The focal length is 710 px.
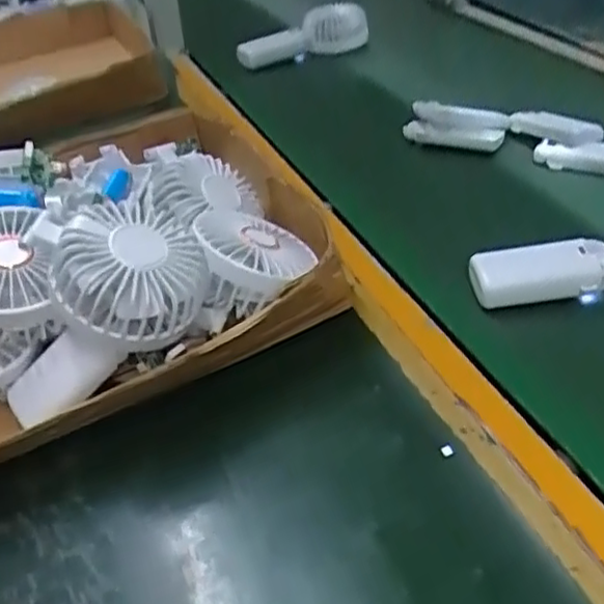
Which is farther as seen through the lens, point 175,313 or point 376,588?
point 175,313

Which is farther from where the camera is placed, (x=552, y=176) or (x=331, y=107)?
(x=331, y=107)

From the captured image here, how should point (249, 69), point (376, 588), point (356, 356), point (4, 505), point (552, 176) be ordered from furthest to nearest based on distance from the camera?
point (249, 69) → point (552, 176) → point (356, 356) → point (4, 505) → point (376, 588)

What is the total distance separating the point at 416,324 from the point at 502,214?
0.323 meters

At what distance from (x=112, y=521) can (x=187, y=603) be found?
71 mm

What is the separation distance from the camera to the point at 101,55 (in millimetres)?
1068

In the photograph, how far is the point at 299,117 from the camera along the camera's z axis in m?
1.048

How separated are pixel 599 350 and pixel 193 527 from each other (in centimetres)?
34.6

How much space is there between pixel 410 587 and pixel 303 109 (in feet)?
2.718

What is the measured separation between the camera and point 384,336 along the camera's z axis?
479 millimetres

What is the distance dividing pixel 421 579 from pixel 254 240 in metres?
0.241

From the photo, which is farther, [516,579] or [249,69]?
[249,69]

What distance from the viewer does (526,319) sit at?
0.529 m

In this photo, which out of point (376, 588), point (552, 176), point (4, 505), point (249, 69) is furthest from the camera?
point (249, 69)

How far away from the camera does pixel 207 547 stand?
36.2 centimetres

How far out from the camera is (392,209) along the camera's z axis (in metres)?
0.849

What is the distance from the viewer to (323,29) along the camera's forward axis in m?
0.992

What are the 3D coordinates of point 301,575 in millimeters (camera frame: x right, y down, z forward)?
(0, 133, 341)

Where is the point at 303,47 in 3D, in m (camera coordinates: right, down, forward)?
(0.002, -0.353, 0.987)

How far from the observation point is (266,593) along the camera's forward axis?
337 millimetres

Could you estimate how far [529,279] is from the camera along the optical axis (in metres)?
0.494

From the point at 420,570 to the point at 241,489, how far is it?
111 millimetres

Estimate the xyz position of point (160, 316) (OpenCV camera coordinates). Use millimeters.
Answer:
(-78, 8, 390)
